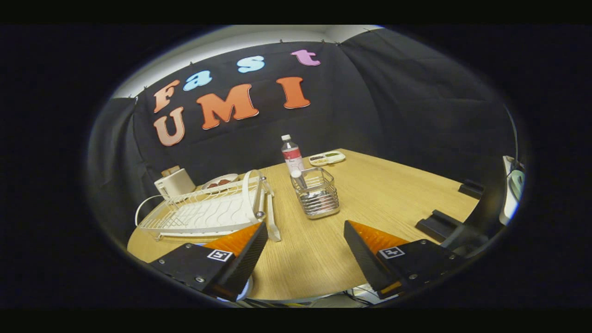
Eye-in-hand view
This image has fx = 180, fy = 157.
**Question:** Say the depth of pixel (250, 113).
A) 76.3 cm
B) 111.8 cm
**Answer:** A

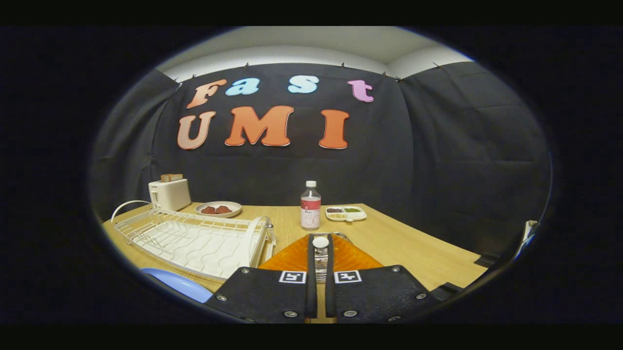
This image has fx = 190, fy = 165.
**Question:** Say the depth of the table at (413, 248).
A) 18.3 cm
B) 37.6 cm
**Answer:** B

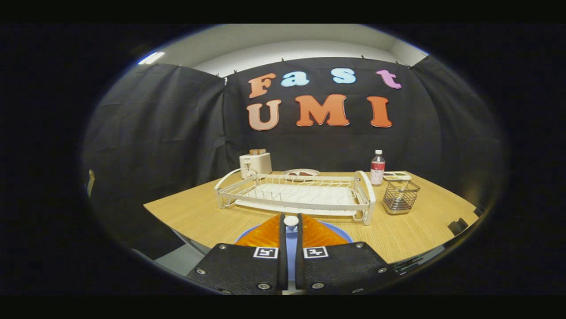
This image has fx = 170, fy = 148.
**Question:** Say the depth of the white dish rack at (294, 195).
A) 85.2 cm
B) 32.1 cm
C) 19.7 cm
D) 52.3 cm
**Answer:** D

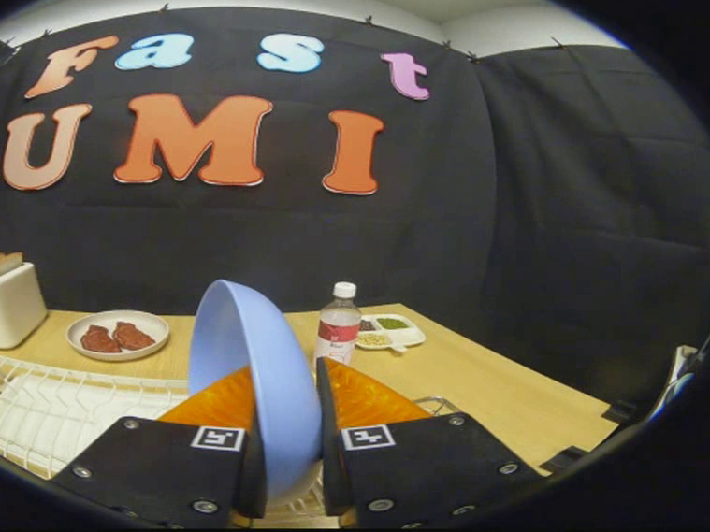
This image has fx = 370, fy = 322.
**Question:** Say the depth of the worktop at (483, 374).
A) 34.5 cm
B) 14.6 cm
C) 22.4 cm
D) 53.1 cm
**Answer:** D

